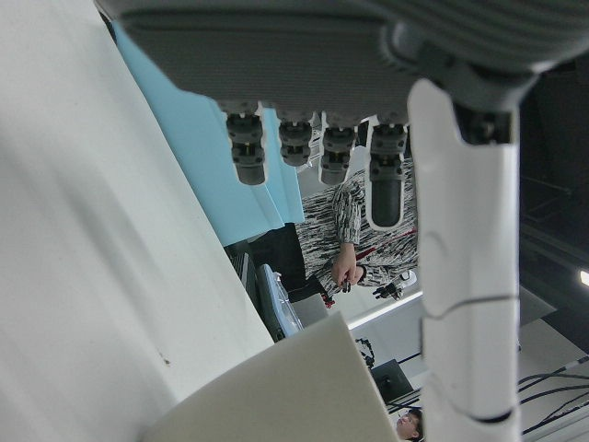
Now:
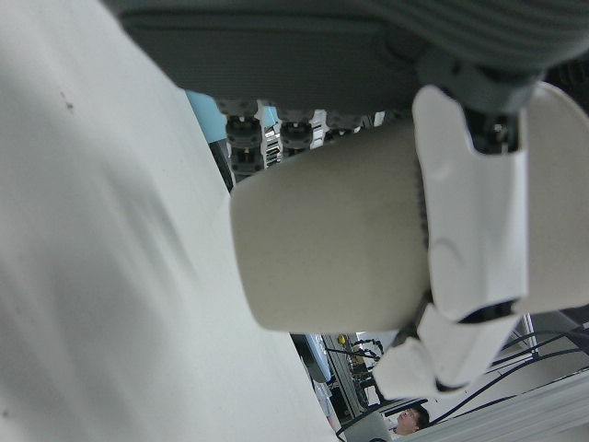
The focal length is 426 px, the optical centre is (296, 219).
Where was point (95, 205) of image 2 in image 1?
out of view
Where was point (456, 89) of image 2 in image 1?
on the gripper
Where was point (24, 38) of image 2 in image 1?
[132, 325]
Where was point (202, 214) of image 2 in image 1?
[240, 349]
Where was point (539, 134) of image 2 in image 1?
out of view
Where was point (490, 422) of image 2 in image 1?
out of view
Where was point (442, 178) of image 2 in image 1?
moved
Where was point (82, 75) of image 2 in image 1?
[160, 308]
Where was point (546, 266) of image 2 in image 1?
out of view
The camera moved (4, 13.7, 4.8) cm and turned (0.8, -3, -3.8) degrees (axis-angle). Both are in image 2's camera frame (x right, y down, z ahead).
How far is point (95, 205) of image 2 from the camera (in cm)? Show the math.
Same point in image 1: out of view, so can't triangulate
Depth by eye ≈ 19.7 cm
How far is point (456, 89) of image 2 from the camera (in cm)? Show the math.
Same point in image 1: it moves with the camera, so can't triangulate
Depth by eye ≈ 7.0 cm
